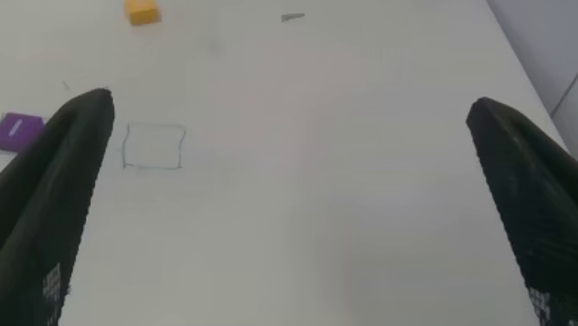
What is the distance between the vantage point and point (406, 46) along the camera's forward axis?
52.1cm

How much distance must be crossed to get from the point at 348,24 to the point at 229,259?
0.318 m

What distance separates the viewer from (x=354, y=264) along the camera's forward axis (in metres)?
0.347

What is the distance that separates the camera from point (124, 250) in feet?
1.097

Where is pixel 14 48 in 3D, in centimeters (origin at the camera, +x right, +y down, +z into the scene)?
(-27.7, -11.5, 45.9)

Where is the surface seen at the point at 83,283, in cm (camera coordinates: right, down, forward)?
(-13.6, 8.0, 31.6)

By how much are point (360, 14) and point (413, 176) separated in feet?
0.779

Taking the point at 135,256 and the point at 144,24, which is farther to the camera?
the point at 144,24

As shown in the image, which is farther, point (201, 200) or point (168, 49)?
point (168, 49)

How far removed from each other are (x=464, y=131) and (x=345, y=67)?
129 mm

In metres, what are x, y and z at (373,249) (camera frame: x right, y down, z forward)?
(0.060, 0.061, 0.356)

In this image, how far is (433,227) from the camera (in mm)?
374

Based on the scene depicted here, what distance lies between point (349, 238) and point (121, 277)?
16.3 cm

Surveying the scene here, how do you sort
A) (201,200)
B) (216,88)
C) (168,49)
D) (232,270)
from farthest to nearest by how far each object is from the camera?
1. (168,49)
2. (216,88)
3. (201,200)
4. (232,270)

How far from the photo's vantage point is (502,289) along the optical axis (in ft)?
1.135

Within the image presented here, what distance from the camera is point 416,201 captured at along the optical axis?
1.271ft

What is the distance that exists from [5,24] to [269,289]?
401mm

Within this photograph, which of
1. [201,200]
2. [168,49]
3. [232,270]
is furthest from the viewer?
[168,49]

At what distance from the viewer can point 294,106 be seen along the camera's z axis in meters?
0.444

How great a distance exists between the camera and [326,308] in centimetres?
32.4

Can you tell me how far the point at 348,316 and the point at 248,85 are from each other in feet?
0.760

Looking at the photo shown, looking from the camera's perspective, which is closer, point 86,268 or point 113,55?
point 86,268

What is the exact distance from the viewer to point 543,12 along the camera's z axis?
510mm
